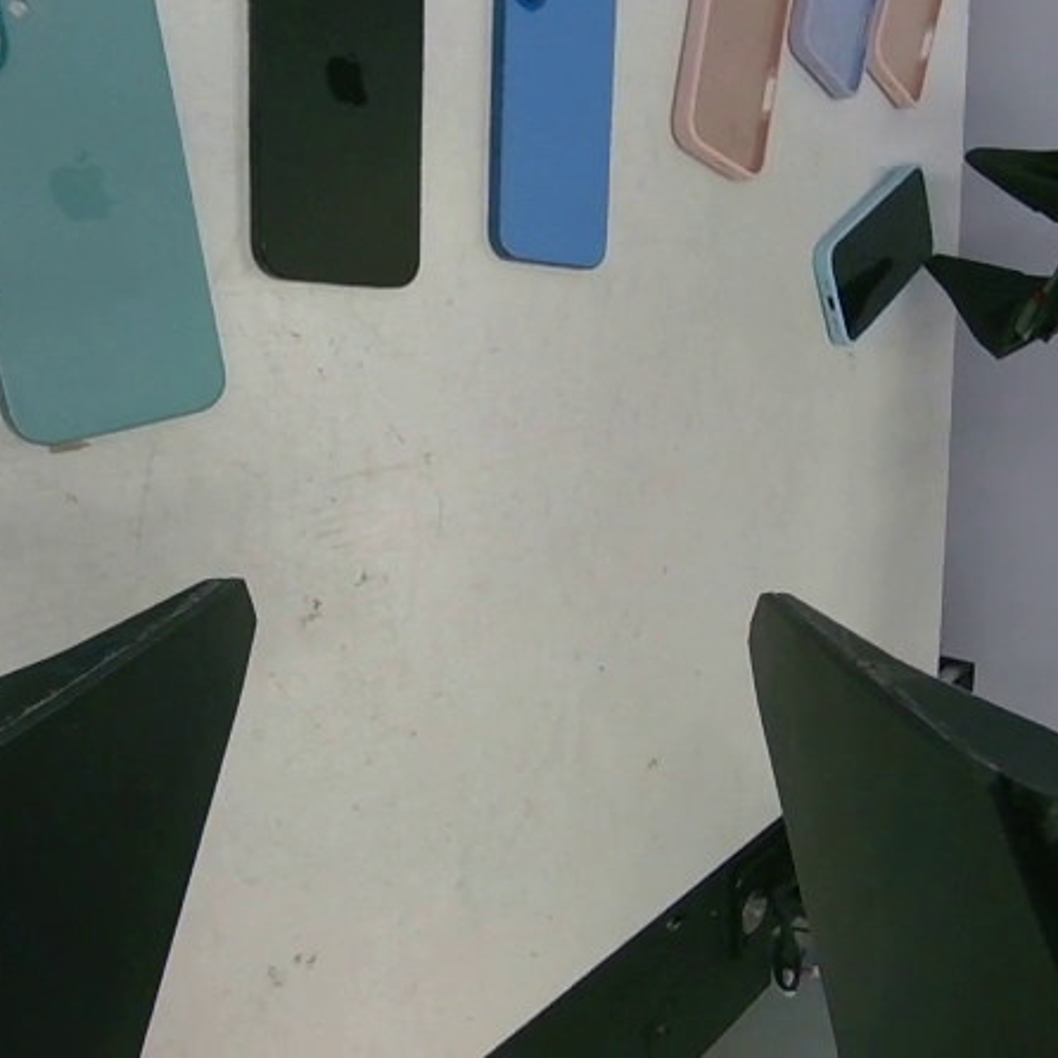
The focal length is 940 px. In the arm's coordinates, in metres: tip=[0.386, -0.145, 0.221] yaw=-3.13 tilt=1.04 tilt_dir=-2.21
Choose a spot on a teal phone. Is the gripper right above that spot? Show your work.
Teal phone: at (29, 24)
Spot straight below the gripper: (57, 490)
Gap right in the picture ≈ -0.003 m
Gap up in the picture ≈ 0.137 m
Picture right, in the arm's axes = (cos(yaw), sin(yaw)) = (cos(-3.13), sin(-3.13)) = (-1.000, -0.012)
Picture up, in the arm's axes = (-sin(yaw), cos(yaw)) = (0.012, -1.000)
Move = gap right × picture right + gap up × picture up = -0.003 × (-1.000, -0.012) + 0.137 × (0.012, -1.000) = (0.005, -0.137) m
New position = tip + move = (0.386, -0.145) + (0.005, -0.137) = (0.391, -0.282) m
Distance to move = √(0.005² + (-0.137)²) = 0.137 m
Lined up (within 0.02 m)? 0.137 ≥ 0.02, so no
